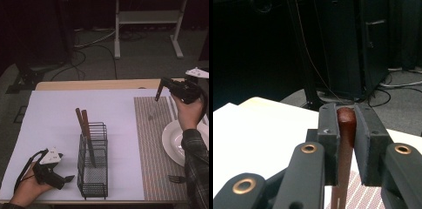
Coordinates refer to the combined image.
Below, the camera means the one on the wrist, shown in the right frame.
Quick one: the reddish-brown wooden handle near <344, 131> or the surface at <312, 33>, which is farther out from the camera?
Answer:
I'd go with the surface at <312, 33>.
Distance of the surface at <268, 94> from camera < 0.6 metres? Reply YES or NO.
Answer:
NO
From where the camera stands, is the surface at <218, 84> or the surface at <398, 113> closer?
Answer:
Pretty sure it's the surface at <218, 84>.
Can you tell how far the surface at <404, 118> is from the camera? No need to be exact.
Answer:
1.5 metres, roughly.
